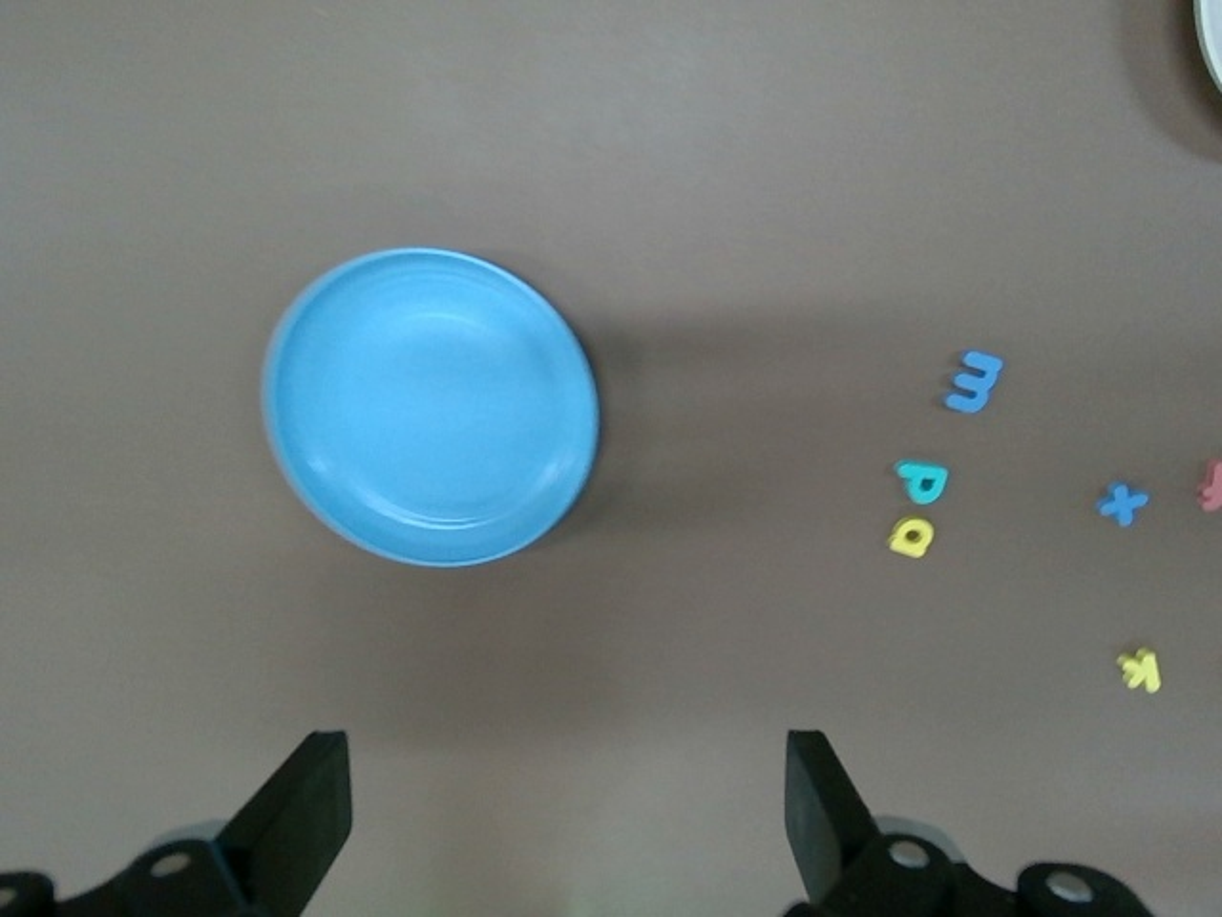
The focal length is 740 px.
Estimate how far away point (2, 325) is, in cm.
45.0
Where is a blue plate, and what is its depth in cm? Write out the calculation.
Pixel: (430, 400)
Endpoints: (264, 406), (596, 406)
Apparent size = 596 - 264 = 332 px
Real size ~ 19.8 cm
Distance = focal length * real size / apparent size = 740 * 19.8 / 332 = 44.1 cm
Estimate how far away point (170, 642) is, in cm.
52.3
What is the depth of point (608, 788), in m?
0.562
